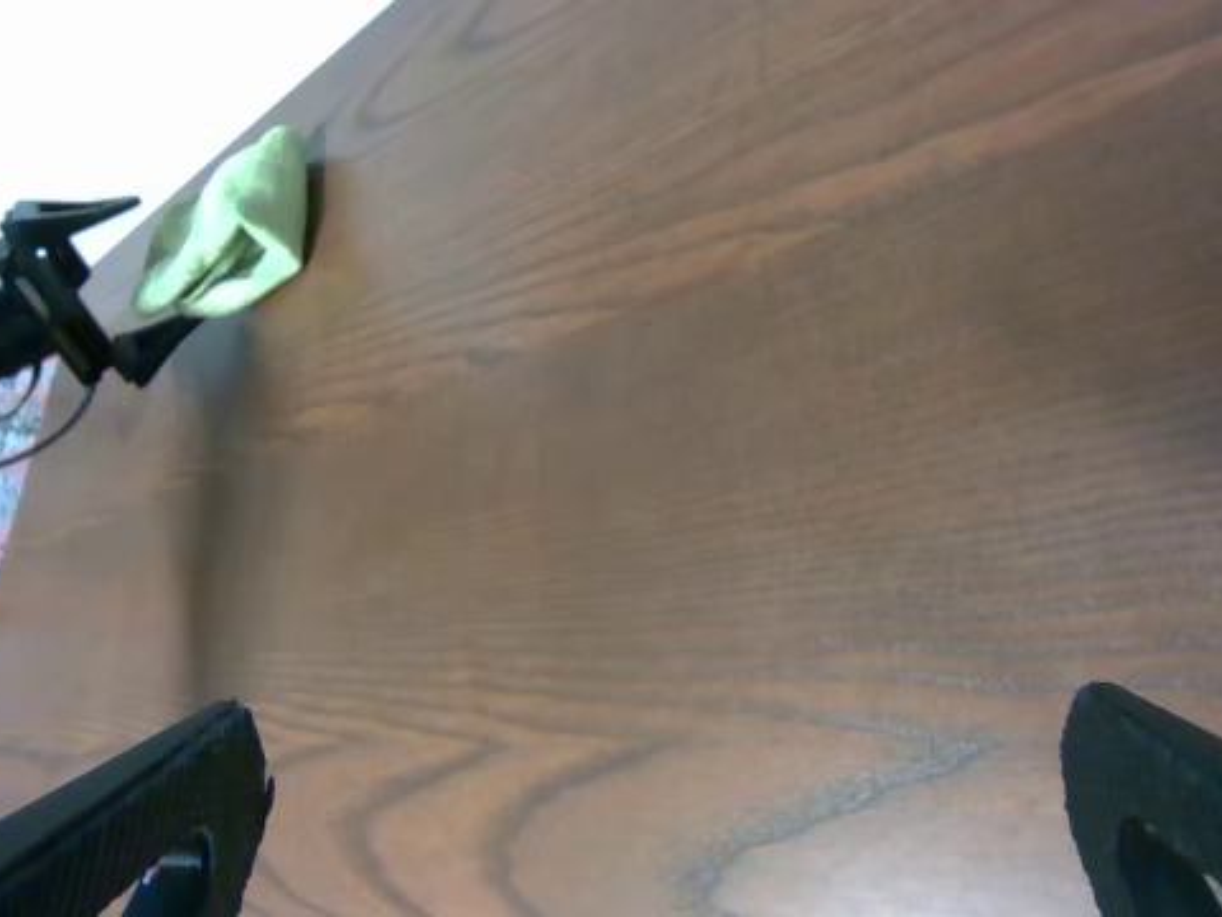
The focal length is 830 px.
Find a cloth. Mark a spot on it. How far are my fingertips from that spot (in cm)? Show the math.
Where the fingertips would meet: pixel (642, 758), depth: about 9.5 cm
Cloth: pixel (230, 233), depth: about 54.7 cm
Ahead = object depth - fingertip depth = 54.7 - 9.5 = 45.2 cm
Right of the fingertips: about -27.5 cm
Down from the fingertips: about -18.3 cm
Distance = sqrt(ahead^2 + right^2 + down^2) = sqrt(45.2^2 + (-27.5)^2 + (-18.3)^2) = 56.0 cm
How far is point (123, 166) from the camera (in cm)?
80.9
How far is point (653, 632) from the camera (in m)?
0.301
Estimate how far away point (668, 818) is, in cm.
27.7
